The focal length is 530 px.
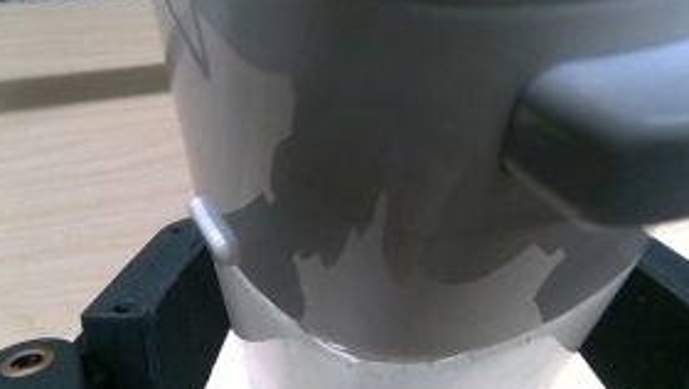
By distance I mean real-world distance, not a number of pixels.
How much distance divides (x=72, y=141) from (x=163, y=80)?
7.9 centimetres

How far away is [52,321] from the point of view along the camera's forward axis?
0.202 m

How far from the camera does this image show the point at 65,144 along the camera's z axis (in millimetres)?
286

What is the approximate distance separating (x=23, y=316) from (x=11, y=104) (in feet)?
0.533

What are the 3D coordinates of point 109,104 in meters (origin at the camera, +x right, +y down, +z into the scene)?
(-0.140, -0.054, 0.319)

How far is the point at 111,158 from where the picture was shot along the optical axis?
0.918 ft

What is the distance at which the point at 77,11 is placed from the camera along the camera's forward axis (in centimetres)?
41.0

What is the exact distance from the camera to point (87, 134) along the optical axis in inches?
11.59

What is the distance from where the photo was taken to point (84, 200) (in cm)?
25.4

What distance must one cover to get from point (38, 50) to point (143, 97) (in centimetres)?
9.8

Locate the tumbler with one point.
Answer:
[407,195]

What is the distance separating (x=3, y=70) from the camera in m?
0.337

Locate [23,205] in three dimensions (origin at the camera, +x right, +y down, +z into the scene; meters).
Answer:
(-0.150, 0.005, 0.248)

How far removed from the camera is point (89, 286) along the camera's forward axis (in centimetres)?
21.6

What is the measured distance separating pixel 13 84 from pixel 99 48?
0.213 feet
